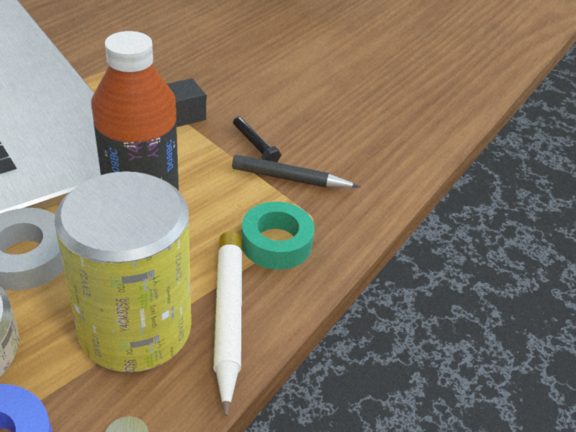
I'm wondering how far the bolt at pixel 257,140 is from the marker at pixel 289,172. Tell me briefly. About 50 mm apart.
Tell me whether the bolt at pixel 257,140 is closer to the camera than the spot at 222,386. No.
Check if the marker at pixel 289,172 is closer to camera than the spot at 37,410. No.
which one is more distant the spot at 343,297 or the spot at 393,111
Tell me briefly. The spot at 393,111.
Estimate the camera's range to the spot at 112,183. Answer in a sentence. It's roughly 396 mm from the lens.
